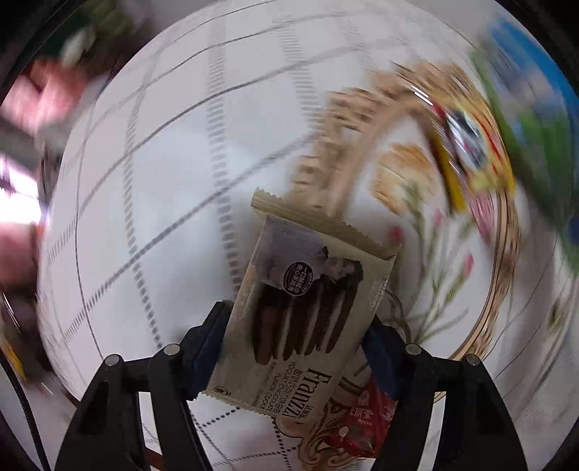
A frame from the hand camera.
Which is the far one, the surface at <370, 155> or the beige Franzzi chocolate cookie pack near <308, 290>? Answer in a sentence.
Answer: Between the surface at <370, 155> and the beige Franzzi chocolate cookie pack near <308, 290>, the greater distance from the camera belongs to the surface at <370, 155>.
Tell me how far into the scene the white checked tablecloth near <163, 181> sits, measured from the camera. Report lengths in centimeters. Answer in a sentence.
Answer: In this image, the depth of the white checked tablecloth near <163, 181> is roughly 11.1 centimeters.
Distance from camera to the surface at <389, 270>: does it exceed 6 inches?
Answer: No
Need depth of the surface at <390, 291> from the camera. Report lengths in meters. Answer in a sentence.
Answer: Looking through the camera, the surface at <390, 291> is about 0.116 meters away.
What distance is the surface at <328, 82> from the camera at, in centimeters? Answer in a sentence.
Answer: Measured from the camera, the surface at <328, 82> is 11.5 centimeters away.
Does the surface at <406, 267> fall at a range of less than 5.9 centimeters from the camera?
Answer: No
